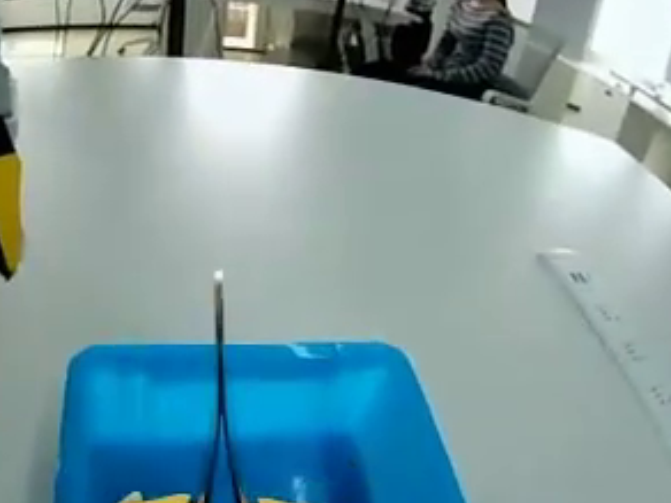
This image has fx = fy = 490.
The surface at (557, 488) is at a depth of 0.208 metres.
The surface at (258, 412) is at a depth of 0.180 metres.
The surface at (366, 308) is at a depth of 0.284 metres.
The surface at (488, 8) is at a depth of 1.815 metres.
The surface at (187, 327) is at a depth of 0.236 metres.
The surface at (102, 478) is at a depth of 0.154 metres.
